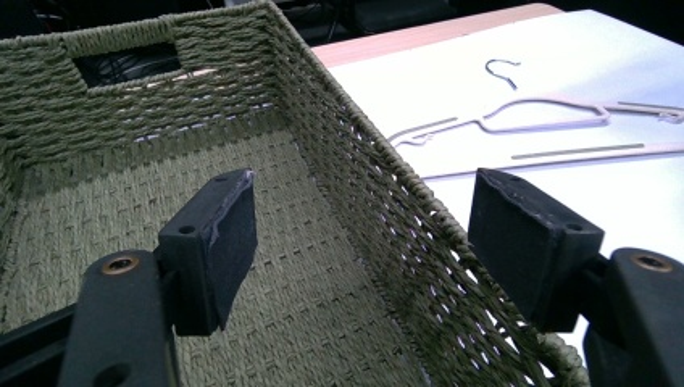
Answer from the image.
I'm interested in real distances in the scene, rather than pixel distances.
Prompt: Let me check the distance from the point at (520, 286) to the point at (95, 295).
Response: Around 8.9 centimetres.

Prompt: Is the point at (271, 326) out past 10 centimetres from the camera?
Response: Yes.

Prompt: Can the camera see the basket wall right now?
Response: Yes.

